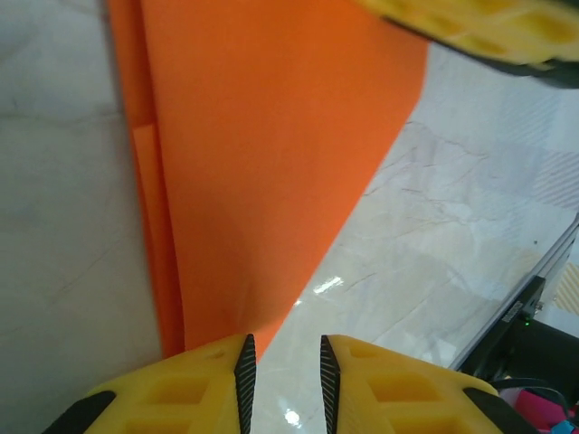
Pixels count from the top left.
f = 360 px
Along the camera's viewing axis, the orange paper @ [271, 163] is 85 mm out.
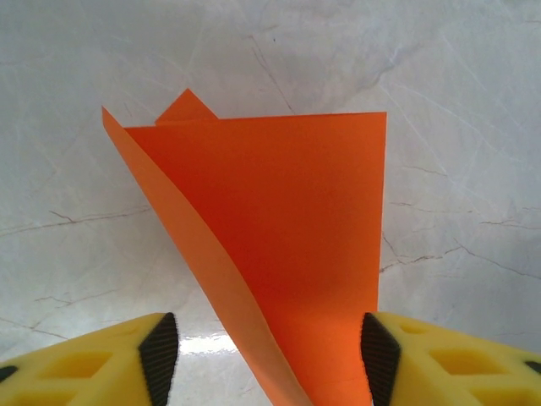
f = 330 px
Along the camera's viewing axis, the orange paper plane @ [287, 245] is 130 mm out.
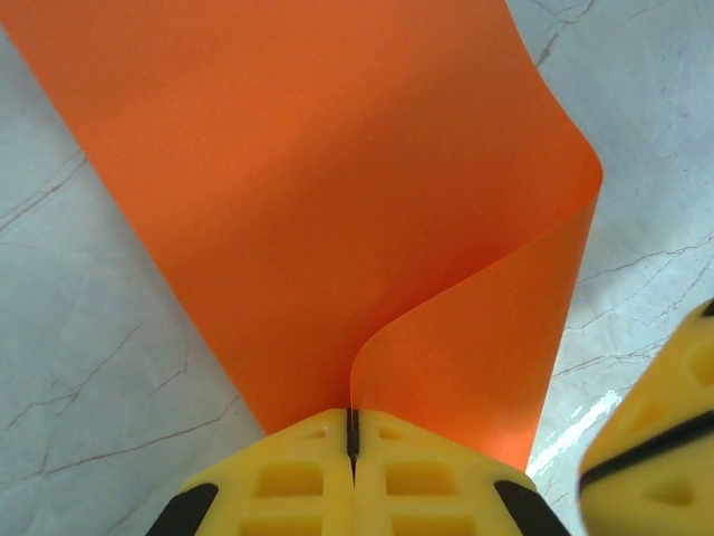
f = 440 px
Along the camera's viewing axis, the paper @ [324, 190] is 89 mm out.
